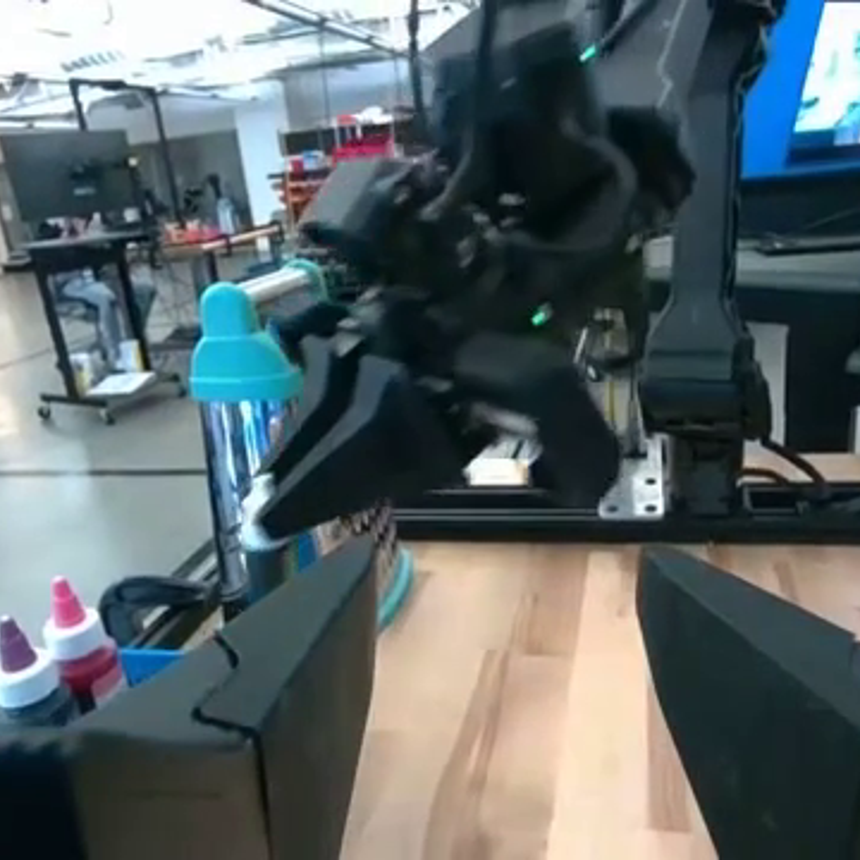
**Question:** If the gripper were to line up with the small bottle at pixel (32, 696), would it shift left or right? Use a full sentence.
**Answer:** Relative to the end effector, the small bottle at pixel (32, 696) falls on the left.

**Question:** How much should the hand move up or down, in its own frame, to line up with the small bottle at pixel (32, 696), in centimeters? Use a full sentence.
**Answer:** For the arm to point straight at the small bottle at pixel (32, 696), its up/down shift in the tool frame is 17.8 cm down.

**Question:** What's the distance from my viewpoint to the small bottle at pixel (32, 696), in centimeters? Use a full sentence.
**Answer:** Looking through the camera, the small bottle at pixel (32, 696) is about 35.5 cm away.

